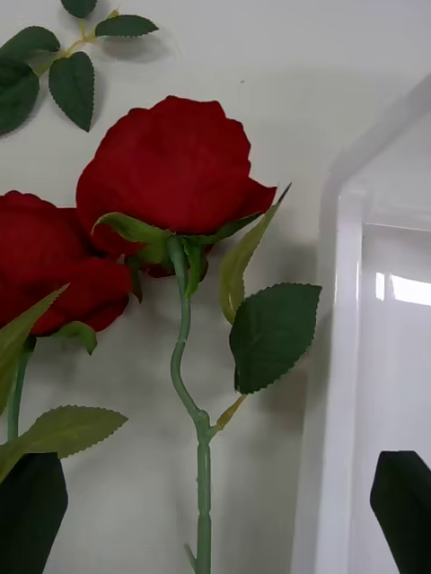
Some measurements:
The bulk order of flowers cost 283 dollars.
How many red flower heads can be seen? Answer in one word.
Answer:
Two
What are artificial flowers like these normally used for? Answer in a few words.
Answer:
Decoration
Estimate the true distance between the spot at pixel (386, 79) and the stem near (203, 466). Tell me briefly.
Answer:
Close to 26.6cm.
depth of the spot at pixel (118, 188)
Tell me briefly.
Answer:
The depth is 14.7cm.
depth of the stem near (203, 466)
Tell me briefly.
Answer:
Roughly 17.3cm from the viewpoint.
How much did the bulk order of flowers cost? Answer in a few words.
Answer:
283 dollars
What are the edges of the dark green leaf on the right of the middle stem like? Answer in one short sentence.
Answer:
The leaf has small jagged teeth along its edge.
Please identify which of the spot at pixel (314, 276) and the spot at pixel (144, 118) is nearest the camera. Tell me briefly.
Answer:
I'd say the spot at pixel (144, 118).
